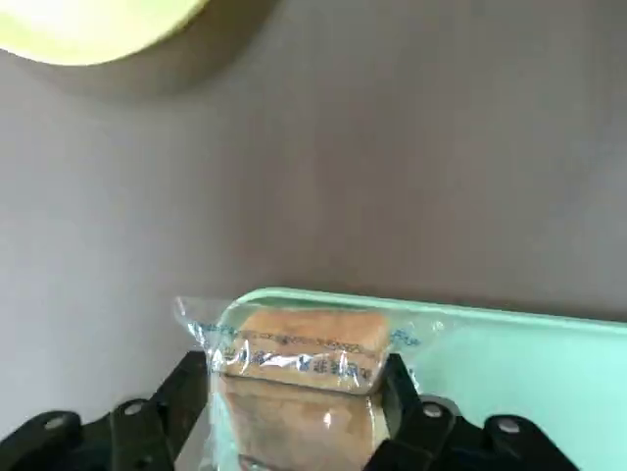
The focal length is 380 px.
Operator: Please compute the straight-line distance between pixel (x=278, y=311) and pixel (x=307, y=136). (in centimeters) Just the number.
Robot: 8.7
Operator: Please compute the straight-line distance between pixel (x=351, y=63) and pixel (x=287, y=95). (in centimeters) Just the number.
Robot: 3.3
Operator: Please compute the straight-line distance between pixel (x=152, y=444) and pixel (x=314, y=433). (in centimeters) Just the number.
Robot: 9.9
